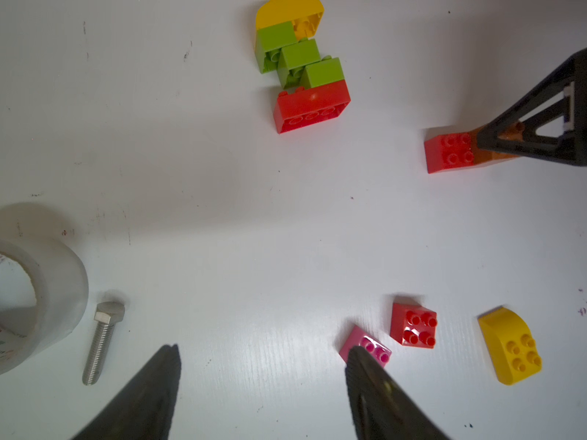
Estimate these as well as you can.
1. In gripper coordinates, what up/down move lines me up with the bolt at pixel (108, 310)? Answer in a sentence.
In the end effector's frame, the vertical correction needed to align with the bolt at pixel (108, 310) is 7.3 centimeters down.
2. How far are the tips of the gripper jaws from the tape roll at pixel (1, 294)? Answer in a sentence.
The gap from the gripper tips to the tape roll at pixel (1, 294) is around 26.7 centimeters.
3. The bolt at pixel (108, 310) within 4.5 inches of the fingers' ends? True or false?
False.
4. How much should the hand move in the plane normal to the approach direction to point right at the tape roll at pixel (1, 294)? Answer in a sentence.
The alignment correction needed for the tape roll at pixel (1, 294) in the end effector's frame is 23.5 centimeters to the left and 6.7 centimeters down.
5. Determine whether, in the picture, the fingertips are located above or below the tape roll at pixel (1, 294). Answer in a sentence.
The fingertips appear below the tape roll at pixel (1, 294) in the picture.
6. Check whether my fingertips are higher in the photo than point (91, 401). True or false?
True.
